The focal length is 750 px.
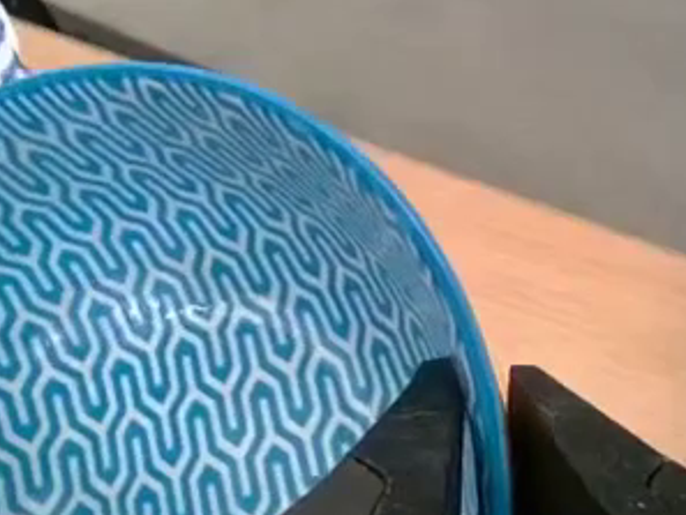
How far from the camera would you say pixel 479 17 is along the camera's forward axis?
144.0 centimetres

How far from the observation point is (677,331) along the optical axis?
0.201 m

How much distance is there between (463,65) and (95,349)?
132.3cm

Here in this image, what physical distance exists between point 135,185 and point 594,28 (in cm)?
141.0

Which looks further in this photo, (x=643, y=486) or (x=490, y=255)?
(x=490, y=255)

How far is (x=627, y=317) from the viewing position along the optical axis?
0.206 metres

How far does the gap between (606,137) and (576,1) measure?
1.128ft

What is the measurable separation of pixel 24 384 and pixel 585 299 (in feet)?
0.480

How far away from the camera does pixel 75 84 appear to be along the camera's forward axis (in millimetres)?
126

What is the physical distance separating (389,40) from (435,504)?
4.764 feet

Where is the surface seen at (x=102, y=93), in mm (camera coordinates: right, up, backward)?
(-39, 27, -126)

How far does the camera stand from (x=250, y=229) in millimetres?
134

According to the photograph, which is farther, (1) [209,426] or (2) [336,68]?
(2) [336,68]

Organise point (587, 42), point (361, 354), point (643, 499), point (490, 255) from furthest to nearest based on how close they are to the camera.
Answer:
point (587, 42) > point (490, 255) > point (361, 354) > point (643, 499)

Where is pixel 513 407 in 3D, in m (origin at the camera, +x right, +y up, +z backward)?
(0.023, -0.020, -0.096)

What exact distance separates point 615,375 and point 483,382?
0.125 metres

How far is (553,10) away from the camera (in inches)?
55.97

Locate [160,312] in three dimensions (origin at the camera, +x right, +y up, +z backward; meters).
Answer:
(-0.034, -0.010, -0.142)

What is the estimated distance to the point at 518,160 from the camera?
125.2 centimetres

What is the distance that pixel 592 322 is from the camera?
0.678 feet

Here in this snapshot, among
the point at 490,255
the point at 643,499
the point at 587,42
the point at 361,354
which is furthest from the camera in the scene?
the point at 587,42

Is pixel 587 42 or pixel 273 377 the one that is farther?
pixel 587 42

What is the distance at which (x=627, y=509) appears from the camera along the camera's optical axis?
6.2cm
